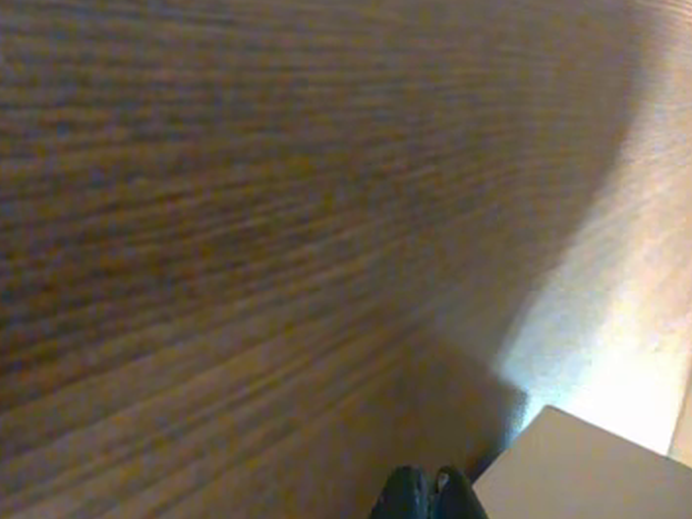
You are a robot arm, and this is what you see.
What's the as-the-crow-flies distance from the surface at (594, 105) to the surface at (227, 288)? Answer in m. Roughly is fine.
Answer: 0.18 meters
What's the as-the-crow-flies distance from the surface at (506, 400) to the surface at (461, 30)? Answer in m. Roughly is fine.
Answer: 0.15 meters
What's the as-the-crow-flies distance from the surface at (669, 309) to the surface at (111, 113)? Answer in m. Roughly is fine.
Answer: 0.52 meters
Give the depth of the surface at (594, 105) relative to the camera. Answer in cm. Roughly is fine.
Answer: 23 centimeters
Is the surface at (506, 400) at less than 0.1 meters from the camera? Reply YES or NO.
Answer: NO
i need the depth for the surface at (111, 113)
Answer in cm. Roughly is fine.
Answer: 9 centimeters
